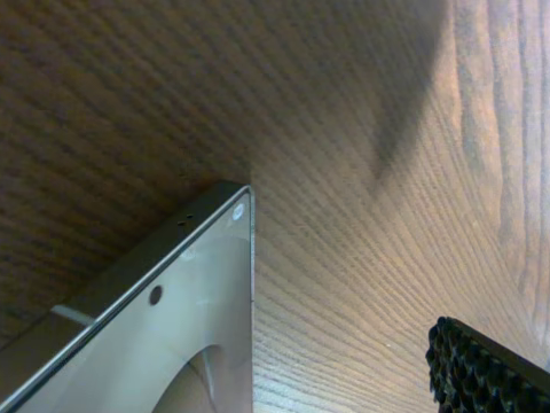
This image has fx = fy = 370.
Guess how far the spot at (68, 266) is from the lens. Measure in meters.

0.083 m.

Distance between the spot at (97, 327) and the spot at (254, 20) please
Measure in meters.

0.069 m.

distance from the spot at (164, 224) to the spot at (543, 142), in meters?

0.188 m.

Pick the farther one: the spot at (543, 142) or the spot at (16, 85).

The spot at (543, 142).

